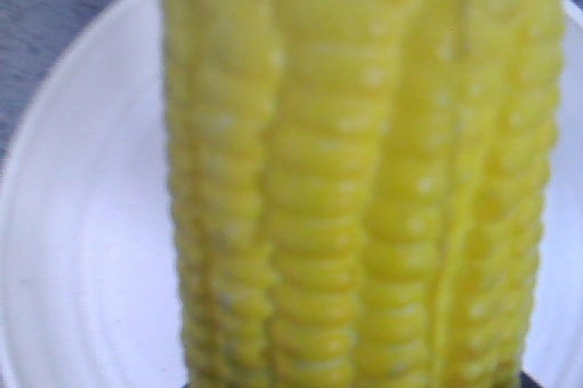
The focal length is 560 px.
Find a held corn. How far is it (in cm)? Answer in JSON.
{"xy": [366, 271], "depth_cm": 6.6}
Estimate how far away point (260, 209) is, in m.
0.06
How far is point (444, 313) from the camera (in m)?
0.07
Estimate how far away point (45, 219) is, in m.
0.17
